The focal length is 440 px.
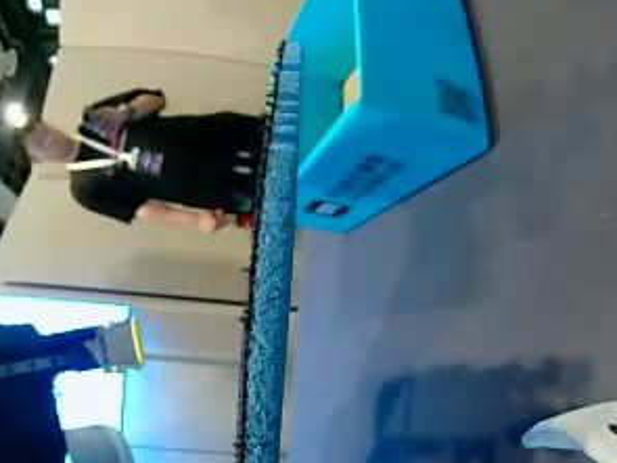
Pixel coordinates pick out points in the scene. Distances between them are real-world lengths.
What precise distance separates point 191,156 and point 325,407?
1339 mm

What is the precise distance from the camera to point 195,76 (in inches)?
91.42

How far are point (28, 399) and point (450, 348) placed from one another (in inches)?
14.60

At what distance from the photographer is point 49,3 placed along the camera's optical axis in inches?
159.38

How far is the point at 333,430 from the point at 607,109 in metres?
0.578

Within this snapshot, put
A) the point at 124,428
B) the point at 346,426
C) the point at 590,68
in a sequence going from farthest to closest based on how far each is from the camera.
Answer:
1. the point at 124,428
2. the point at 346,426
3. the point at 590,68

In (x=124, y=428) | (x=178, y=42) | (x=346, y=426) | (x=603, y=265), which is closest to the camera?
(x=603, y=265)

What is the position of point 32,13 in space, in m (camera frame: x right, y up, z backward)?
(-3.112, 2.837, -4.087)

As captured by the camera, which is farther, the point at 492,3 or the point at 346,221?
the point at 346,221

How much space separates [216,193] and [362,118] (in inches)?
59.59

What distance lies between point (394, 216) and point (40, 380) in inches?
18.02

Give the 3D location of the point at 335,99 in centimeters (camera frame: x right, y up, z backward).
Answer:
(5.3, 24.6, -79.4)

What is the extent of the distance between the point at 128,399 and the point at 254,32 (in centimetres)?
201.9

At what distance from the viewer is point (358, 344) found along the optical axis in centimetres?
61.1

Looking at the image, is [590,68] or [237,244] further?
[237,244]

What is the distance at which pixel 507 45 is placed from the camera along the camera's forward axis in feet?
1.252

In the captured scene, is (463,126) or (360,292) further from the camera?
(360,292)

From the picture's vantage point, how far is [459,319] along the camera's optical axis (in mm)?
410

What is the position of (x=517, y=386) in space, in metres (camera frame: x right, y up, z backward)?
(0.174, -0.116, -0.314)

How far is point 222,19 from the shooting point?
2.240 metres

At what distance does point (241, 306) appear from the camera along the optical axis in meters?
1.907

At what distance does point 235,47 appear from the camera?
239.4 cm

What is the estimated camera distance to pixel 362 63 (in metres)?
0.368
